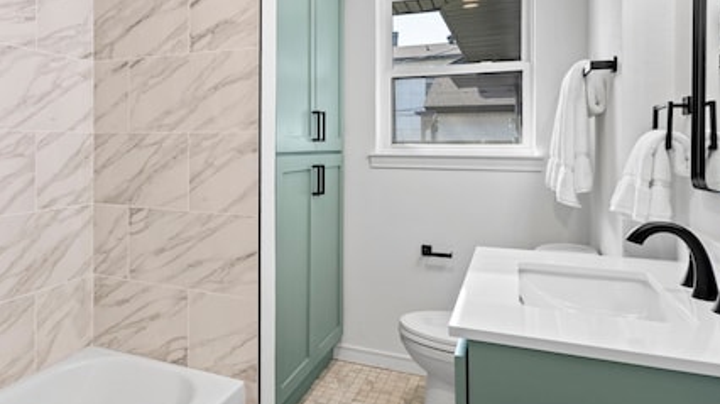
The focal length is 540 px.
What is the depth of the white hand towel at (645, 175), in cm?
148.5
